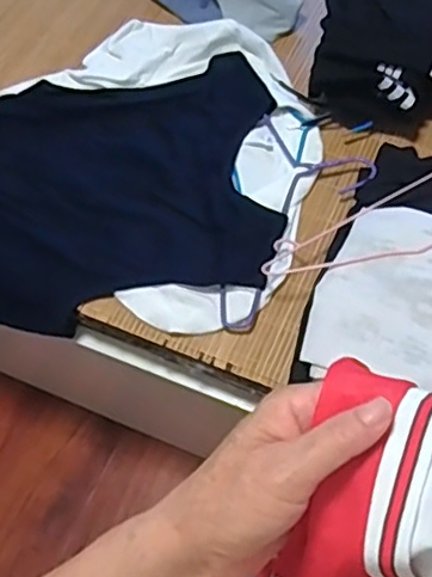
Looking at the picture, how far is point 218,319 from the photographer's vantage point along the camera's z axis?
30.71 inches

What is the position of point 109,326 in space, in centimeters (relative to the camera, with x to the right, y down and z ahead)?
(-12.0, 4.2, 80.6)

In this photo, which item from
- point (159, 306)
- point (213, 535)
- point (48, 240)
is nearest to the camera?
point (213, 535)

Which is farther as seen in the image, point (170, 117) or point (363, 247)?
point (170, 117)

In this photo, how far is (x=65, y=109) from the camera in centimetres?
93.3

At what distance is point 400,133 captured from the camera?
87.0 centimetres

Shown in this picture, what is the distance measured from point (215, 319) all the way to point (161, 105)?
32.6cm

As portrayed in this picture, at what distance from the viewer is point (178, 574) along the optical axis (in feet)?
1.127

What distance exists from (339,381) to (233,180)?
0.545 meters

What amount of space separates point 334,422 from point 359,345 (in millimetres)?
353

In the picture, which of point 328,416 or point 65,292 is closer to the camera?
point 328,416

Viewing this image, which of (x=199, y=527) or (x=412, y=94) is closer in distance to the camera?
(x=199, y=527)

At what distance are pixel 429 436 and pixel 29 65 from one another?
2.874 ft

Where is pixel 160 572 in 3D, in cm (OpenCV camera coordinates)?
(-2.5, 13.1, 34.3)

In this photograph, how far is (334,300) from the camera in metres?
0.718

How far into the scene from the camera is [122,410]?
1.164m

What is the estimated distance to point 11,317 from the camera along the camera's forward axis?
35.14 inches

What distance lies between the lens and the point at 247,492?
323 mm

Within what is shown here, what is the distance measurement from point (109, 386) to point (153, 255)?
396 millimetres

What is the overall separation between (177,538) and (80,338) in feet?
1.809

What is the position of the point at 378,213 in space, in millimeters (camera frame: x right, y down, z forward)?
(185, -85, 769)

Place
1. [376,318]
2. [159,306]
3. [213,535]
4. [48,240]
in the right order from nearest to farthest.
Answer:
[213,535] < [376,318] < [159,306] < [48,240]

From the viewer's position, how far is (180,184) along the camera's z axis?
0.866 m
